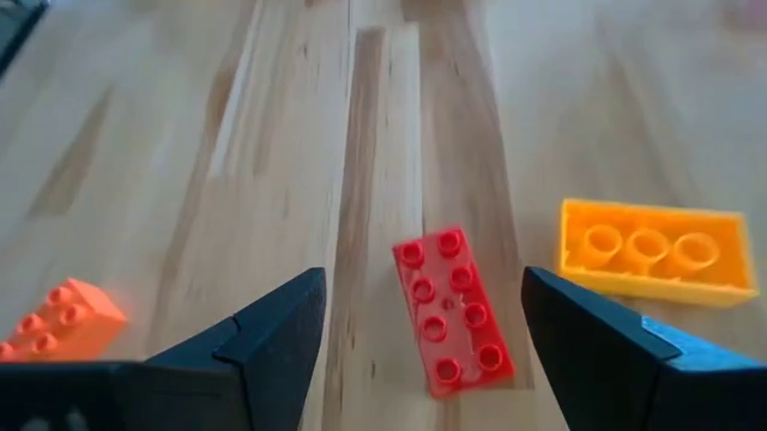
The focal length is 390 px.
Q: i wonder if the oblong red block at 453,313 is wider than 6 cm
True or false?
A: false
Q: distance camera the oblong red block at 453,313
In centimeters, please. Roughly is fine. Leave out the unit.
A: 15
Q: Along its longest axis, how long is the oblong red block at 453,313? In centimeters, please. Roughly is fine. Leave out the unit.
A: 6
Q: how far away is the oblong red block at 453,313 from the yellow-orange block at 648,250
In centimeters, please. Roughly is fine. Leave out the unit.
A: 8
